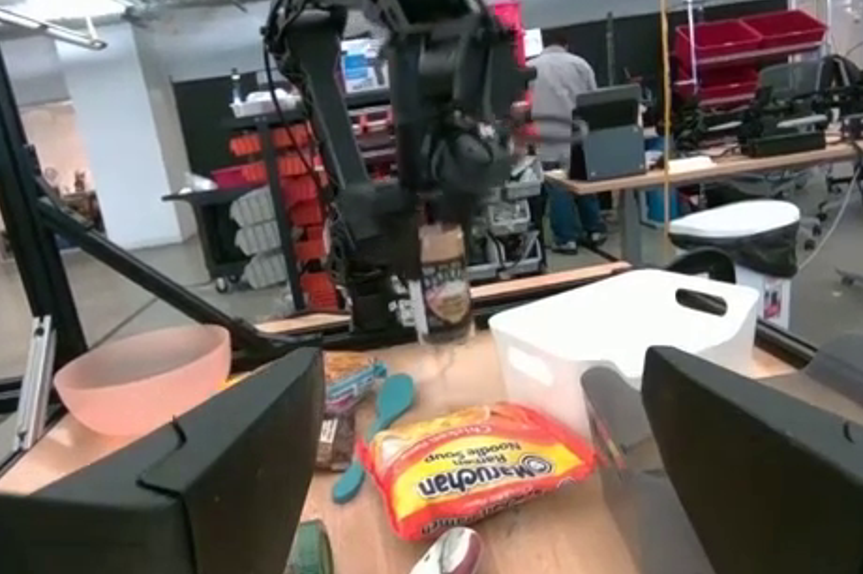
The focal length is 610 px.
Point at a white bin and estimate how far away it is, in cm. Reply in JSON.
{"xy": [593, 327], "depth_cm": 57.3}
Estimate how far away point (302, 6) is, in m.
0.64
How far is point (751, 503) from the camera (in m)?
0.08
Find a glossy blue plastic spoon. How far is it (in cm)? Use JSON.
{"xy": [396, 391], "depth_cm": 58.2}
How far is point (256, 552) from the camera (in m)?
0.08
